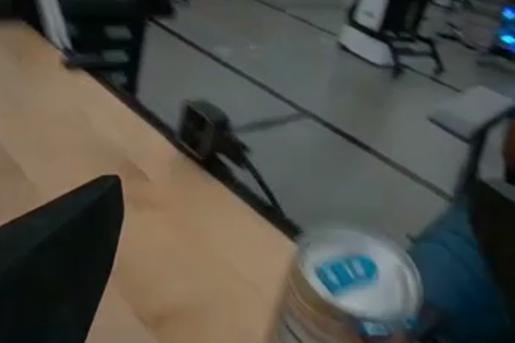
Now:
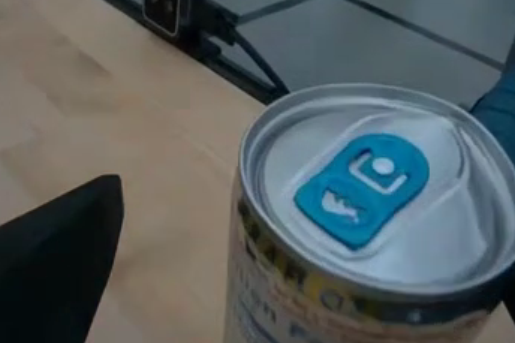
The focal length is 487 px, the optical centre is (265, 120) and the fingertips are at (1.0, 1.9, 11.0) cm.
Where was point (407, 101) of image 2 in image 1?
[374, 238]
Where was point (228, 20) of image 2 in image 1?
[241, 150]
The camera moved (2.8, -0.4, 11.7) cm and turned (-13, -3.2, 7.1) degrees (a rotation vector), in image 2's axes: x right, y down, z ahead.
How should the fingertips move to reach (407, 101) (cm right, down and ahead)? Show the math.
Match in image 1: (374, 238)
Lens distortion: too large to triangulate
Depth ~ 10.0 cm
Right of the camera = (x - centre x) * depth / focal length = (407 - 265) * 10.0 / 487 = 2.9 cm
Down from the camera = (y - centre y) * depth / focal length = (101 - 120) * 10.0 / 487 = -0.4 cm
From the fingertips = (right, down, depth) - fingertips = (2.9, -0.4, 10.0) - (1.0, 1.9, 11.0) = (1.9, -2.3, -1.0) cm
Would closing now pinch that exact spot? no
